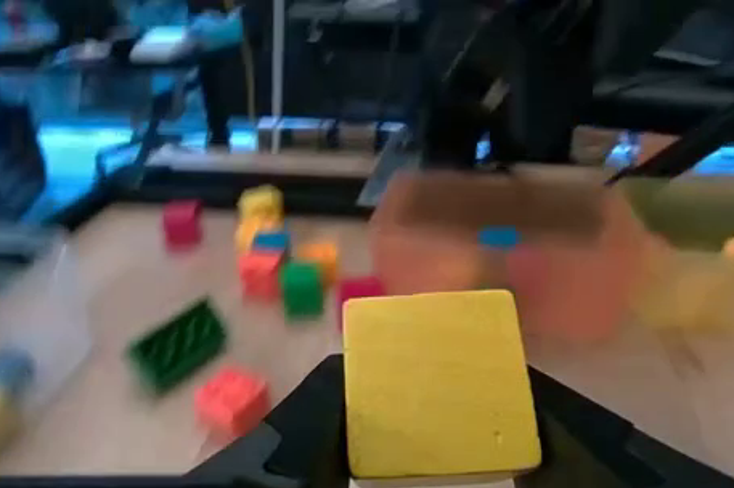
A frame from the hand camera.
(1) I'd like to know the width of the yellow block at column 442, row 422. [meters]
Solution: Approximately 0.028 m
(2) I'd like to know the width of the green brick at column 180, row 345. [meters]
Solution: Approximately 0.037 m
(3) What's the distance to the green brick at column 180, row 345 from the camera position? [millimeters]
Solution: Approximately 341 mm
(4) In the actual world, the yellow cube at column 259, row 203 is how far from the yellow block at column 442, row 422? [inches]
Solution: Approximately 17.6 in
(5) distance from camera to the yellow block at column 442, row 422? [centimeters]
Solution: Approximately 8.0 cm
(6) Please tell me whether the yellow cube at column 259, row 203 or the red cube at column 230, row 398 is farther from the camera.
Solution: The yellow cube
